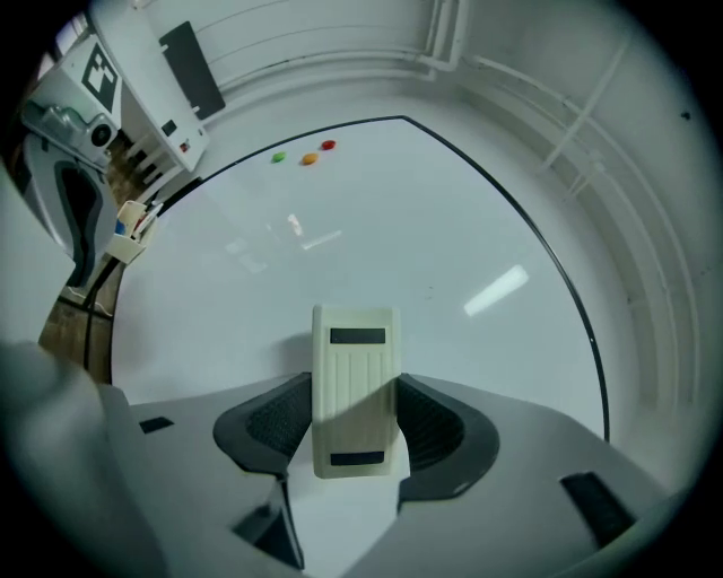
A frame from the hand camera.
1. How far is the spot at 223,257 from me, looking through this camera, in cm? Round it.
Measured from the camera, the spot at 223,257 is 20 cm away.
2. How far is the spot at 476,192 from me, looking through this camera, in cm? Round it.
Measured from the camera, the spot at 476,192 is 21 cm away.
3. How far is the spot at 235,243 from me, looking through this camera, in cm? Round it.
Measured from the camera, the spot at 235,243 is 20 cm away.
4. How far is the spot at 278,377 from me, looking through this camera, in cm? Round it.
Measured from the camera, the spot at 278,377 is 14 cm away.
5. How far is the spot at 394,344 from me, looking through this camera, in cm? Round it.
Measured from the camera, the spot at 394,344 is 9 cm away.
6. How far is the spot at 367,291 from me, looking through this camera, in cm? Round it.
Measured from the camera, the spot at 367,291 is 16 cm away.
